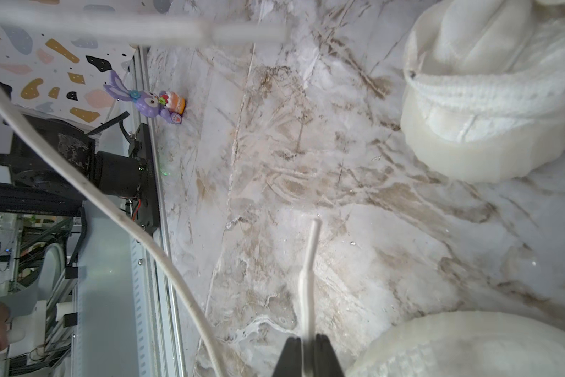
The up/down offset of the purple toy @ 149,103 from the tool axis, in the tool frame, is 0.066 m up.
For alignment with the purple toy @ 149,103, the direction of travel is left.
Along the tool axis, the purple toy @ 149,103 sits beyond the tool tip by 0.294 m.
